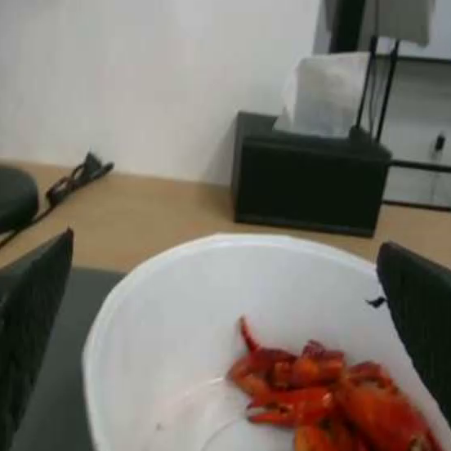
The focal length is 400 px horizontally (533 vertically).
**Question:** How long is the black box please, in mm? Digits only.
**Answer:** 206

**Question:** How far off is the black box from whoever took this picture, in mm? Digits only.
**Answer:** 536

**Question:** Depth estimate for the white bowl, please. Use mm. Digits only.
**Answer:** 272

